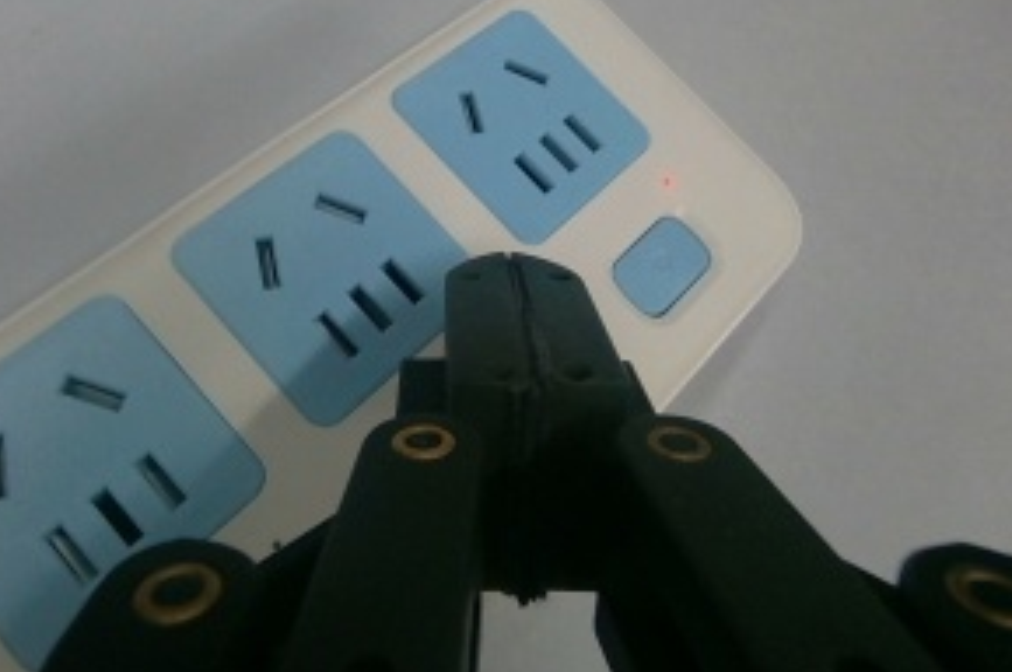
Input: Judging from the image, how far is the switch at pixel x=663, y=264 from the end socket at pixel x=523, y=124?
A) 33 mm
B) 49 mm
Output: A
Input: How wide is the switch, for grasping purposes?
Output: 12 mm.
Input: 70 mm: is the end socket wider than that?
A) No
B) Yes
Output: A
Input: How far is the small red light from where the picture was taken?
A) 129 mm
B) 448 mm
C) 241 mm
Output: A
